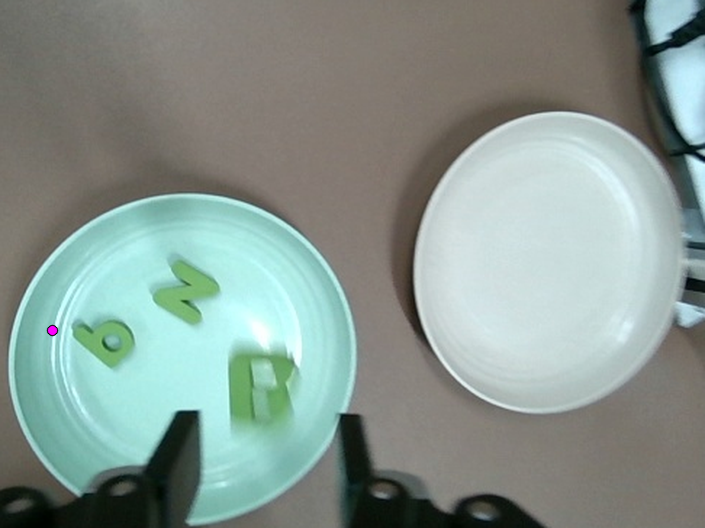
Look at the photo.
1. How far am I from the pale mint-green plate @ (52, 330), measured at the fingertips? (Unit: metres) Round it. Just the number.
0.20
